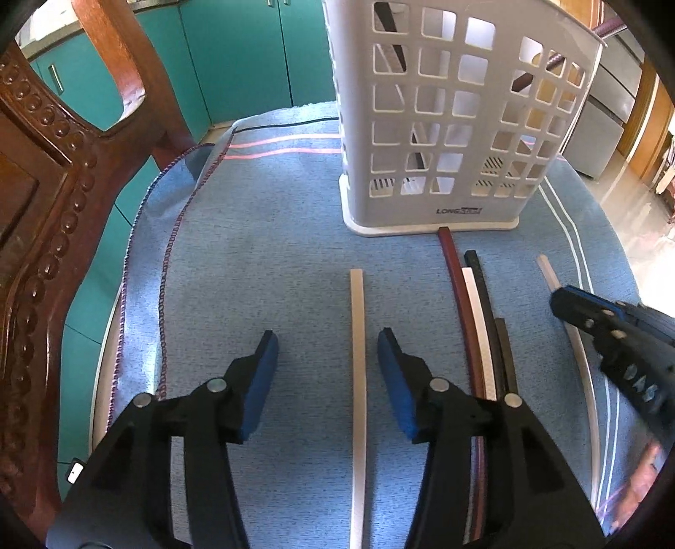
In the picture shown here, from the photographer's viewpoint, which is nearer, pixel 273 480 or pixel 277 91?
pixel 273 480

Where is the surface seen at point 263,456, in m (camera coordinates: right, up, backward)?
(-0.029, -0.087, -0.097)

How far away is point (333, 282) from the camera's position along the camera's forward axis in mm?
143

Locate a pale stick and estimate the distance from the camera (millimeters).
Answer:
[357, 359], 121 millimeters

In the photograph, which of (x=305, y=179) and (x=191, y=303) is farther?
(x=305, y=179)

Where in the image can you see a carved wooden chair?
(47,203)

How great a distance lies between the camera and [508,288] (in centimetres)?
13.2

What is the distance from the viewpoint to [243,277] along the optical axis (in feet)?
0.469

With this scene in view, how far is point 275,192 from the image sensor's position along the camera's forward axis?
0.581ft

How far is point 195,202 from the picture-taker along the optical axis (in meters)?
0.163

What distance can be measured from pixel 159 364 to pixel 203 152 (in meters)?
0.189

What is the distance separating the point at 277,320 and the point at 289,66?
46.09 inches

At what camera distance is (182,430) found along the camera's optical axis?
0.062m

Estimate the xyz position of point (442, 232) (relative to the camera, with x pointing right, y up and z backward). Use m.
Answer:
(0.074, 0.025, -0.153)

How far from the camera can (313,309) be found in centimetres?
13.5

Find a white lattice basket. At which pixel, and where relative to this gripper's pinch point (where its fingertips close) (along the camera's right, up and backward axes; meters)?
(460, 127), offset (0.062, 0.101, 0.037)

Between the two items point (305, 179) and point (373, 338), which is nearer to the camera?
point (373, 338)

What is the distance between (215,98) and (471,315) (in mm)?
1329

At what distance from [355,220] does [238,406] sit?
125mm

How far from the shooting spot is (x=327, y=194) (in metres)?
0.177
